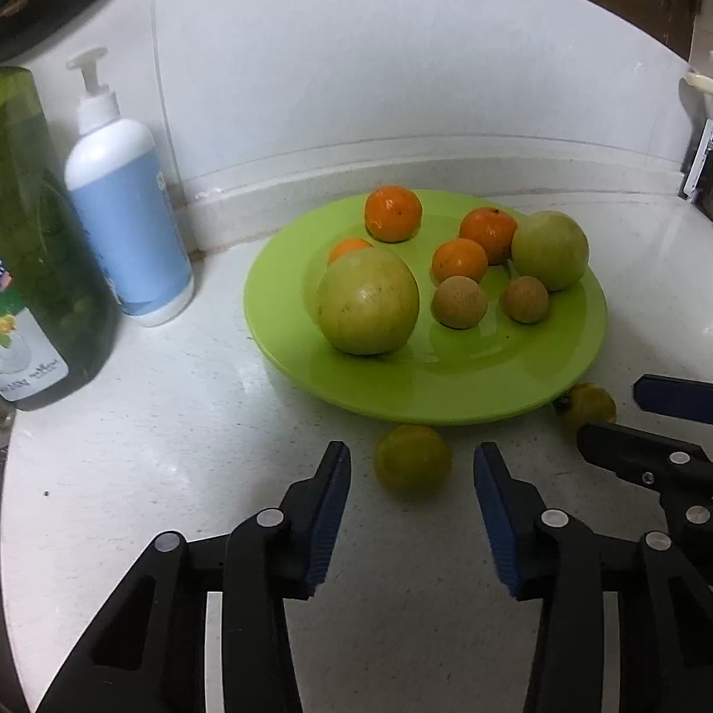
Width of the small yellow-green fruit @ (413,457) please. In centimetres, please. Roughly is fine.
3 centimetres
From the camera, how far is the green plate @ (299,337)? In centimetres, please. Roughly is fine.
Somewhere near 17 centimetres.
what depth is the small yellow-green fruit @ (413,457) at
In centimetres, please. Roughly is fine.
I'd estimate 13 centimetres.
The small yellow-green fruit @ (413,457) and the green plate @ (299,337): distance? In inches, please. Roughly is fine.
Looks like 3 inches.
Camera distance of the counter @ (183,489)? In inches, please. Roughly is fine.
About 5 inches from the camera.
